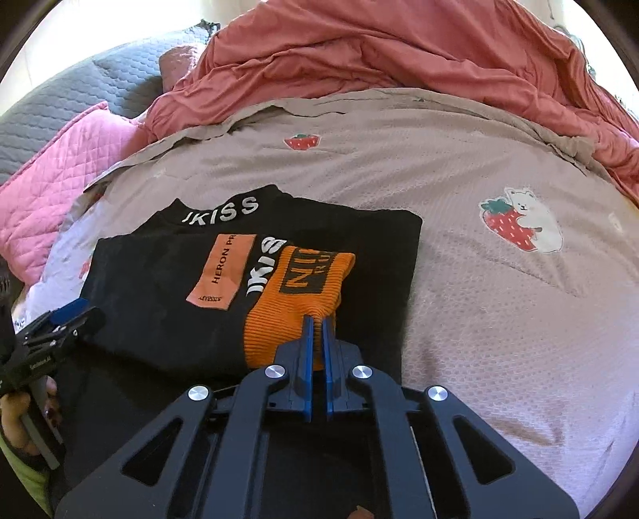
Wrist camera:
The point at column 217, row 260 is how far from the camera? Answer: Approx. 18.7 cm.
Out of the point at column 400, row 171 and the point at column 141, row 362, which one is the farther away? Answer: The point at column 400, row 171.
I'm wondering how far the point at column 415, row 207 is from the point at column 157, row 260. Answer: Approx. 24.8 cm.
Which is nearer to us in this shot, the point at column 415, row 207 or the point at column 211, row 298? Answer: The point at column 211, row 298.
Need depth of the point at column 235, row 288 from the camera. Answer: Approx. 16.7 cm.
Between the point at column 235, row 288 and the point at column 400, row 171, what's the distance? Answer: Approx. 20.6 cm.
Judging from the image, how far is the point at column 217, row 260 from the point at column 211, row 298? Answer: Approx. 3.6 cm.
